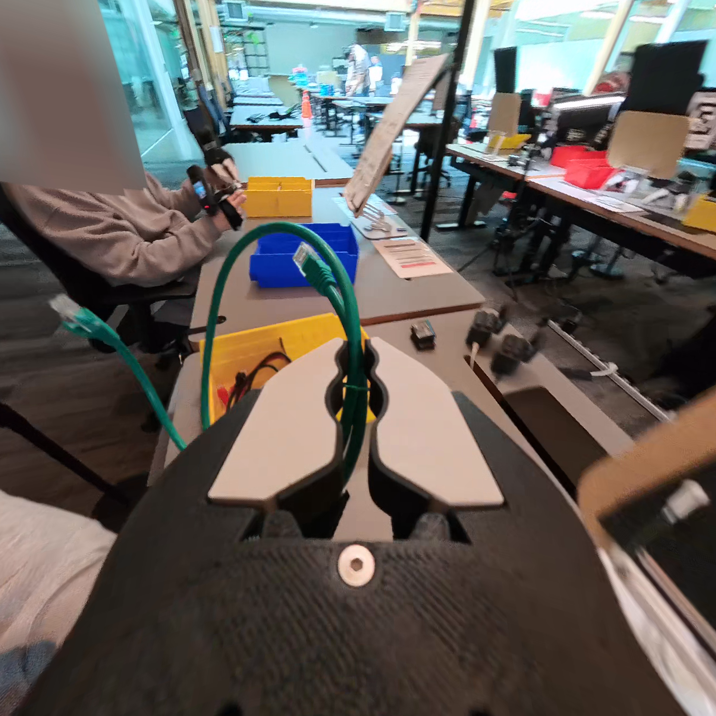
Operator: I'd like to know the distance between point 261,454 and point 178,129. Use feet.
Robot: 21.1 feet
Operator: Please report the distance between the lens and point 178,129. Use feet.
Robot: 15.3 feet
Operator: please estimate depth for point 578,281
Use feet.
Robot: 7.8 feet
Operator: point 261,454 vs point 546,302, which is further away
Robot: point 546,302
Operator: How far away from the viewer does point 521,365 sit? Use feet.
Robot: 2.1 feet
